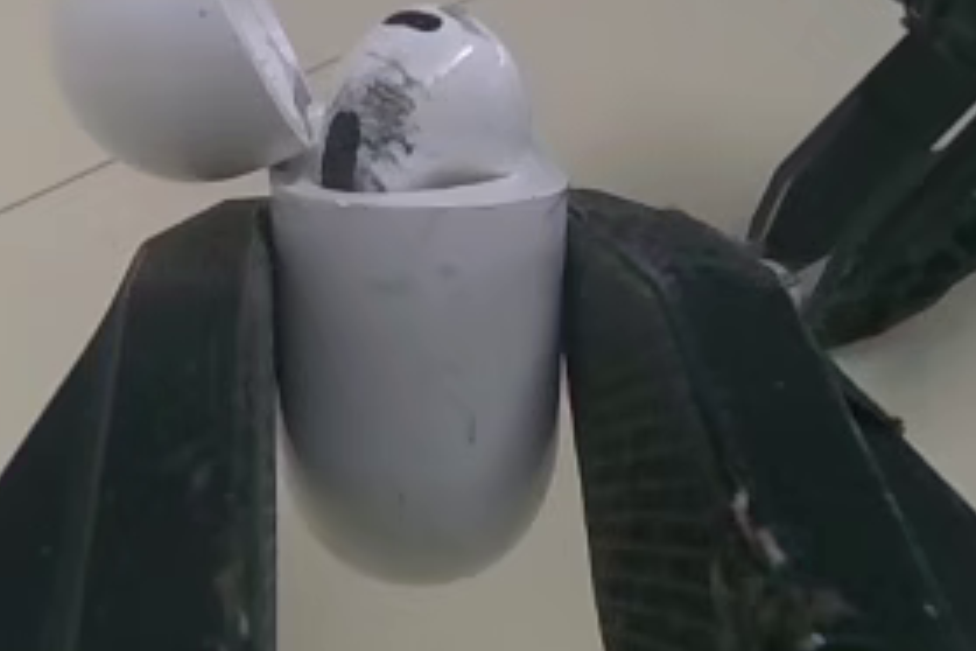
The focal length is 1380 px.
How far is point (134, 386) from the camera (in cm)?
7.1
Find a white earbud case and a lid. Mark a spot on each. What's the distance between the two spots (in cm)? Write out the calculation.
White earbud case: pixel (407, 376), depth ≈ 8.7 cm
Lid: pixel (180, 33), depth ≈ 8.9 cm
Offset in the image plane ≈ 2.6 cm
Depth offset = 8.9 - 8.7 = 0.2 cm
Distance = √(offset in the image plane² + depth offset²) = √(2.6² + 0.2²) = 2.6 cm
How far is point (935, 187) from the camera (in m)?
0.274
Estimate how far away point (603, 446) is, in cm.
8.1
